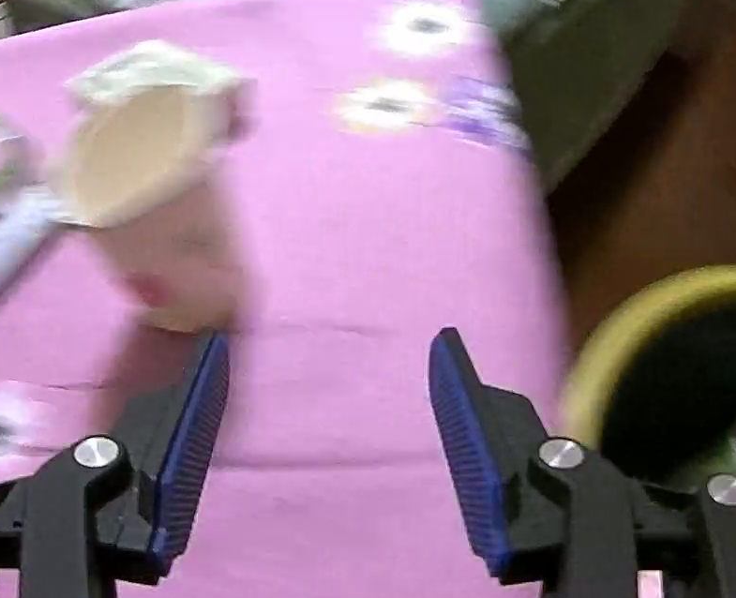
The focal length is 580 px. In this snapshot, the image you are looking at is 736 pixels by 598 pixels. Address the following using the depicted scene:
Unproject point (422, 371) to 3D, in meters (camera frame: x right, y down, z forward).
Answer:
(0.021, 0.028, 0.220)

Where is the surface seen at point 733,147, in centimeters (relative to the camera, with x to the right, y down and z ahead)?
(111.3, -40.2, 143.9)

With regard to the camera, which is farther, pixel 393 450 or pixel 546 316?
pixel 546 316

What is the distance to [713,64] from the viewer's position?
5.681 ft

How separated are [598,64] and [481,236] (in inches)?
38.35

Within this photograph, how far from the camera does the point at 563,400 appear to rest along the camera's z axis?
0.699ft

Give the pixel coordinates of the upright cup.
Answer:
[144,187]

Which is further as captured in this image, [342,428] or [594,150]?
[594,150]

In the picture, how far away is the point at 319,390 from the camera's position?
219mm

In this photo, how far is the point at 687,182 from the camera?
1.374 meters

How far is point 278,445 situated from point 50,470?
0.138 metres

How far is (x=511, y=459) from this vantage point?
0.083 m

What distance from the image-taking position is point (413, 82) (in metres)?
0.343

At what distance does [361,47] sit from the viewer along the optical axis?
14.61 inches

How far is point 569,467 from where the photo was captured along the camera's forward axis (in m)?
0.079

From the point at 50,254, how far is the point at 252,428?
0.164 meters

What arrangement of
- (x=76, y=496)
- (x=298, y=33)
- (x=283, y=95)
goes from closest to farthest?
(x=76, y=496) < (x=283, y=95) < (x=298, y=33)

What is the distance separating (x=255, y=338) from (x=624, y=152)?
151.3 cm
